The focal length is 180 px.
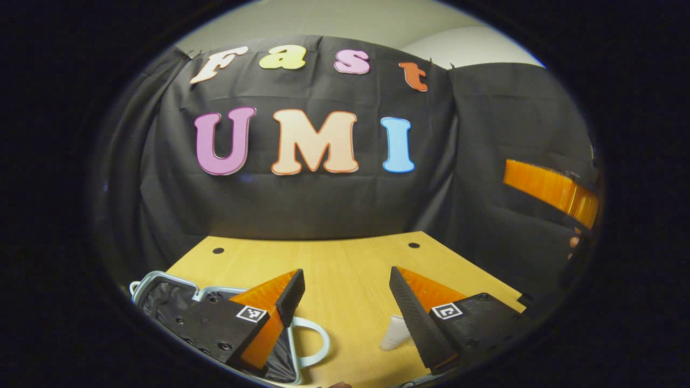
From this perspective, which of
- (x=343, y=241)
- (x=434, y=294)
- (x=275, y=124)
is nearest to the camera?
(x=434, y=294)

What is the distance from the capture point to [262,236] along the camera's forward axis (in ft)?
2.271

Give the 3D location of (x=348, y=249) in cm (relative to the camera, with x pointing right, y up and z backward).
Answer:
(1.7, -22.9, -64.6)

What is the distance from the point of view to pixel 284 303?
0.087 metres

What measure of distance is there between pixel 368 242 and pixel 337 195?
0.861ft

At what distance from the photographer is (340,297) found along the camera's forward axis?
378 mm

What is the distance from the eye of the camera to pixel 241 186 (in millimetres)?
609

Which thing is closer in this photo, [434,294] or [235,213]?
[434,294]

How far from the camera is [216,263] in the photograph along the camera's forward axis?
445 millimetres

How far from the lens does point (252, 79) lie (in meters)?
0.498

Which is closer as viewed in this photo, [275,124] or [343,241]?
[275,124]

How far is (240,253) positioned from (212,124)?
608mm

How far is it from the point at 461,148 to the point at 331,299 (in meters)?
1.032

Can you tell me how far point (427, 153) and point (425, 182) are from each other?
0.540 feet

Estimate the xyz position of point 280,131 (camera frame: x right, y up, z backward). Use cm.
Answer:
(-24.4, 28.7, -58.6)

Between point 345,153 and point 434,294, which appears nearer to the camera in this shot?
point 434,294

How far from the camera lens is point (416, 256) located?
0.575 meters

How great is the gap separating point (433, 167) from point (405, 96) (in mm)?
436

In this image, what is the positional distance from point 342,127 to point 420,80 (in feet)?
1.951

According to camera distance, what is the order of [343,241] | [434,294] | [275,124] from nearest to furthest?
[434,294] < [275,124] < [343,241]

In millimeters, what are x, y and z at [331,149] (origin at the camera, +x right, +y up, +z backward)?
(-51, 217, -652)

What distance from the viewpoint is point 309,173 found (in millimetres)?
657

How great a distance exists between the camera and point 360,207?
746 mm
